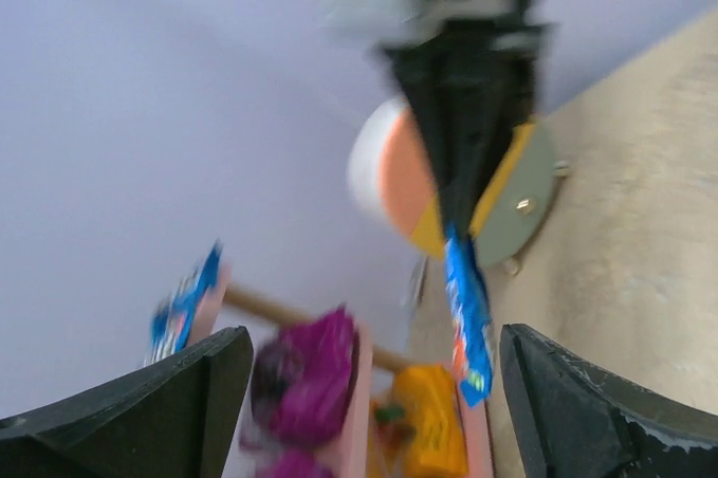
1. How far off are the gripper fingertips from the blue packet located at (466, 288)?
It's 12.7cm.
